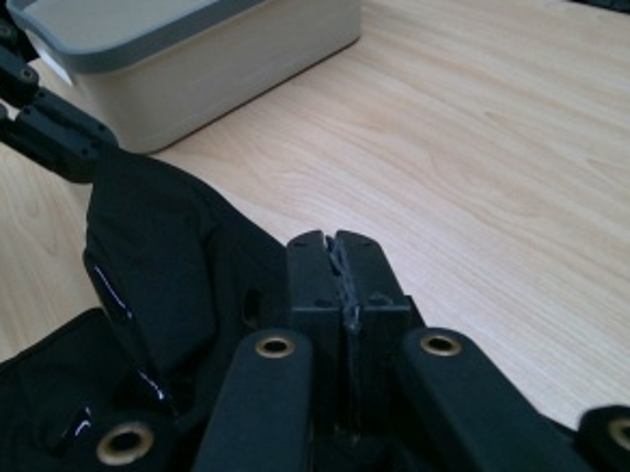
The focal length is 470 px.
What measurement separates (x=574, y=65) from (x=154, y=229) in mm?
348

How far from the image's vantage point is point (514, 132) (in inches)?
12.65

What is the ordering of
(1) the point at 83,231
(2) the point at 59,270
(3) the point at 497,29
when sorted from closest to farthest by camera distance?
(2) the point at 59,270 < (1) the point at 83,231 < (3) the point at 497,29

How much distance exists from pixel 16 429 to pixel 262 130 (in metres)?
0.247

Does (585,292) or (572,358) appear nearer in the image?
(572,358)

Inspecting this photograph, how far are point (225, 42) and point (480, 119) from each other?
0.189 metres

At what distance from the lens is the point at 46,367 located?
22.2cm

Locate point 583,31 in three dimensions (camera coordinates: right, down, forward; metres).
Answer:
(0.222, -0.170, 0.398)

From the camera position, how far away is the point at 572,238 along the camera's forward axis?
0.259m

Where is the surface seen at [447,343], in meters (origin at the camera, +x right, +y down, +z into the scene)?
(0.020, 0.017, 0.073)

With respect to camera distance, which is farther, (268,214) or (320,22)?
(320,22)

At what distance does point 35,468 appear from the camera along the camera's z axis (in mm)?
189

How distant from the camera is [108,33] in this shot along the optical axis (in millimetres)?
419

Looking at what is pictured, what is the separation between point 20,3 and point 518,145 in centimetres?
41.3

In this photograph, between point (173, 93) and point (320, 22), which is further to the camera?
point (320, 22)

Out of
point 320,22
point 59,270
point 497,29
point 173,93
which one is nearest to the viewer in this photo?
point 59,270

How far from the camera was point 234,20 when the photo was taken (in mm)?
326

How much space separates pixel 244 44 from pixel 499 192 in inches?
8.17

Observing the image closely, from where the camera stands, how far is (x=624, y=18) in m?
0.405

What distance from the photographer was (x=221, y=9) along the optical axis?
313 mm

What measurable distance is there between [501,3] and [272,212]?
0.326 m

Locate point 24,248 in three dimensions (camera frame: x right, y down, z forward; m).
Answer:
(-0.193, 0.009, 0.300)

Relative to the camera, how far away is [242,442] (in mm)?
52
